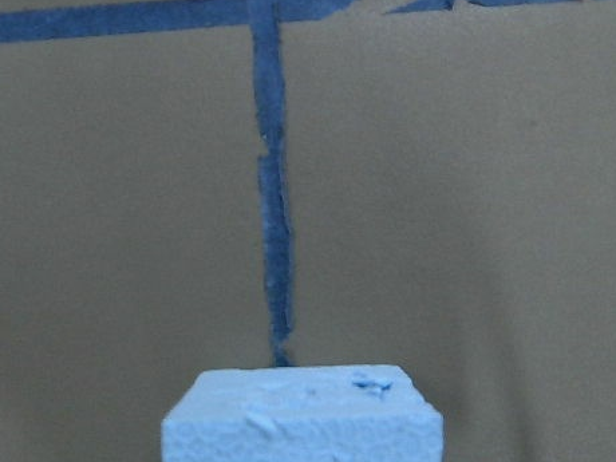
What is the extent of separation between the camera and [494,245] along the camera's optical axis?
19.4cm

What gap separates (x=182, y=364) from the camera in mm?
194

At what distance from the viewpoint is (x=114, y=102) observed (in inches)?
7.72

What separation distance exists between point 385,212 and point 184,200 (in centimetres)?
6.3

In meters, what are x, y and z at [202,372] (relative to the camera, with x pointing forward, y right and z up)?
(0.193, -0.033, -0.044)

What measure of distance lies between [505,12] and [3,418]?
204 mm

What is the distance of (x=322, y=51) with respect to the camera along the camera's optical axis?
0.643ft

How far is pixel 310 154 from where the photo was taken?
7.69 inches

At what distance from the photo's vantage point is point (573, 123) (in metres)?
0.195

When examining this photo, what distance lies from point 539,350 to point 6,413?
0.167 meters

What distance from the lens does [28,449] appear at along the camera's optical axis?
193mm

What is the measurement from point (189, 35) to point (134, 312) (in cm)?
9.0

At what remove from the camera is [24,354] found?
0.637 feet

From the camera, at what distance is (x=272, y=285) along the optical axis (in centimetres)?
19.4

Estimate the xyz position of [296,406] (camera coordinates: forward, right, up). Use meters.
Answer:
(0.141, -0.003, -0.040)

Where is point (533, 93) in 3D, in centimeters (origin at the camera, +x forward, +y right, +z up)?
(19.5, 7.1, 4.3)

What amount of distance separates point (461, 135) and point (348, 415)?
10.2 cm
